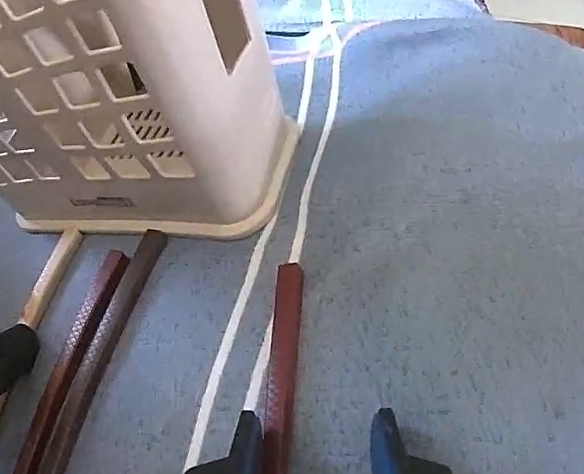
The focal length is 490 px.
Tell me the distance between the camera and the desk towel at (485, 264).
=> about 14.3 cm
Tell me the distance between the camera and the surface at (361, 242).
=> about 15.9 cm
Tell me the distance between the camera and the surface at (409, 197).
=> about 16.4 cm
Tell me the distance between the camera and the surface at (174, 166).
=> about 15.2 cm
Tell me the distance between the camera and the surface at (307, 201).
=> about 17.6 cm
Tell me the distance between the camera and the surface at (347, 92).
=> about 20.0 cm
